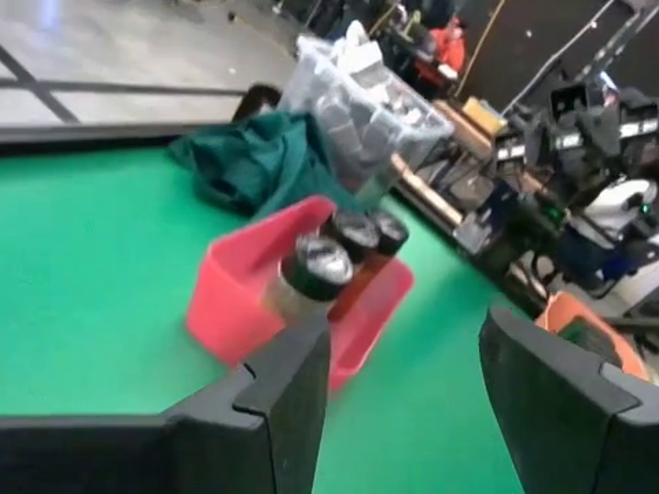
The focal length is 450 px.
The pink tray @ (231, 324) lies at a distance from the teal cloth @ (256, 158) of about 20.5 centimetres.
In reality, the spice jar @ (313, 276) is 4.0 centimetres wide.
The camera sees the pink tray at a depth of 29.4 centimetres.
